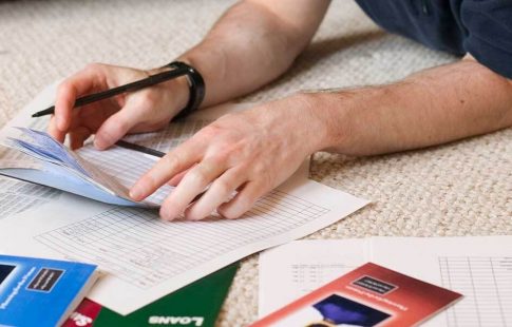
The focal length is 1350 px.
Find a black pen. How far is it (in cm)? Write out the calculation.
Pixel: (121, 89)
Endpoints: (32, 116), (188, 70)
Span in pixels = √((188 − 32)² + (116 − 70)²) = 163 px
Actual span ≈ 13.7 cm
Depth = focal length × actual span ÷ span in pixels = 1350 × 13.7 ÷ 163 = 113.5 cm
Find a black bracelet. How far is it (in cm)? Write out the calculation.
Pixel: (192, 88)
Endpoints: (188, 64), (192, 112)
Span in pixels = √((192 − 188)² + (112 − 64)²) = 48 px
Actual span ≈ 4.2 cm
Depth = focal length × actual span ÷ span in pixels = 1350 × 4.2 ÷ 48 = 118.1 cm
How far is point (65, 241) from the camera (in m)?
0.978
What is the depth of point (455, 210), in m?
1.021
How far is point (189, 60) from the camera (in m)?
1.218
